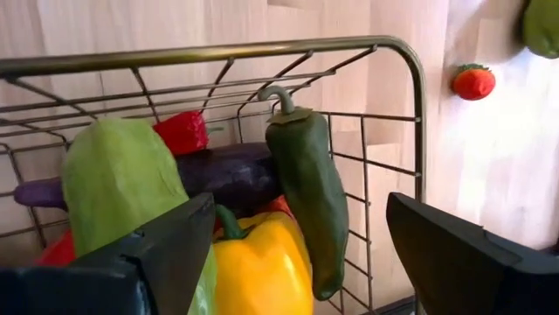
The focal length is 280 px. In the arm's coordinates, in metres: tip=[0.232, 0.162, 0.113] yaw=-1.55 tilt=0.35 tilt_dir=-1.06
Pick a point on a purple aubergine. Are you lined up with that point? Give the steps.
Purple aubergine: at (222, 175)
Spot straight below the gripper: (255, 161)
Offset right in the image ≈ -0.022 m
Offset up in the image ≈ -0.009 m
Image right, in the arm's axes = (cos(yaw), sin(yaw)) = (cos(-1.55), sin(-1.55)) = (0.021, -1.000)
Image up, in the arm's axes = (-sin(yaw), cos(yaw)) = (1.000, 0.021)
Move = offset right × image right + offset up × image up = -0.022 × (0.021, -1.000) + (-0.009) × (1.000, 0.021) = (-0.009, 0.022) m
Goal = tip + move = (0.232, 0.162) + (-0.009, 0.022) = (0.223, 0.184) m
Length of the move = √((-0.009)² + 0.022²) = 0.024 m
Lined up (within 0.02 m)? 0.024 ≥ 0.02, so no
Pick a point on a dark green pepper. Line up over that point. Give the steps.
Dark green pepper: at (307, 189)
Spot straight below the gripper: (255, 161)
Offset right in the image ≈ 0.021 m
Offset up in the image ≈ -0.010 m
Image right, in the arm's axes = (cos(yaw), sin(yaw)) = (cos(-1.55), sin(-1.55)) = (0.021, -1.000)
Image up, in the arm's axes = (-sin(yaw), cos(yaw)) = (1.000, 0.021)
Move = offset right × image right + offset up × image up = 0.021 × (0.021, -1.000) + (-0.010) × (1.000, 0.021) = (-0.010, -0.021) m
Goal = tip + move = (0.232, 0.162) + (-0.010, -0.021) = (0.222, 0.141) m
Length of the move = √((-0.010)² + (-0.021)²) = 0.023 m
Lined up before moving (within 0.02 m)? 0.023 ≥ 0.02, so no
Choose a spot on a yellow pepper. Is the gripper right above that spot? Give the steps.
Yellow pepper: at (261, 271)
Spot straight below the gripper: (255, 161)
Offset right in the image ≈ -0.010 m, ignoring height (the point only appears right of the landing spot because of the viewpoint)
Offset up in the image ≈ -0.047 m
Image right, in the arm's axes = (cos(yaw), sin(yaw)) = (cos(-1.55), sin(-1.55)) = (0.021, -1.000)
Image up, in the arm's axes = (-sin(yaw), cos(yaw)) = (1.000, 0.021)
Move = offset right × image right + offset up × image up = -0.010 × (0.021, -1.000) + (-0.047) × (1.000, 0.021) = (-0.047, 0.009) m
Goal = tip + move = (0.232, 0.162) + (-0.047, 0.009) = (0.185, 0.171) m
Length of the move = √((-0.047)² + 0.009²) = 0.048 m
Lined up (within 0.02 m)? 0.048 ≥ 0.02, so no
